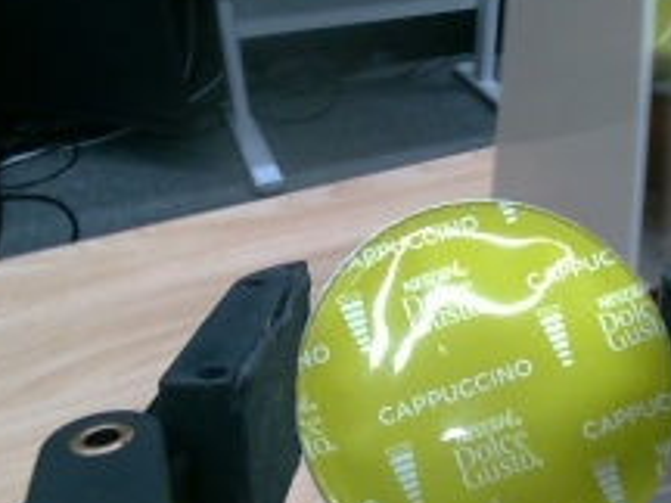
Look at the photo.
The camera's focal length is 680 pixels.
The point at (501, 343) and the point at (635, 197): distance?
1) 8.6 cm
2) 13.6 cm
3) 33.8 cm
4) 21.4 cm
Answer:
2) 13.6 cm
Tell me how far into the scene the point at (4, 318) sits, measured from the camera.
1) 88.9 cm
2) 190.5 cm
3) 41.5 cm
4) 19.3 cm
Answer:
3) 41.5 cm
Work out how far the point at (4, 318) is from the point at (535, 228).
1) 39.4 cm
2) 132.7 cm
3) 59.0 cm
4) 88.5 cm
Answer:
1) 39.4 cm
What's nearer the camera in this picture, the point at (635, 197) or the point at (501, 343)?
1) the point at (501, 343)
2) the point at (635, 197)
Answer:
1) the point at (501, 343)
Where along the depth axis is the point at (194, 63), counting from the camera?
1) 92.6 cm
2) 192.4 cm
Answer:
2) 192.4 cm
Distance of the point at (194, 63) relative to the point at (389, 200)?
1) 157.3 cm
2) 74.5 cm
3) 331.9 cm
4) 700.4 cm
Answer:
1) 157.3 cm
How far is the point at (389, 200) from me, looking through this camera?
1) 204.9 cm
2) 99.6 cm
3) 421.3 cm
4) 48.4 cm
Answer:
4) 48.4 cm
Give me the range from the camera to the point at (274, 436).
1) 14.1 cm
2) 8.1 cm
Answer:
2) 8.1 cm
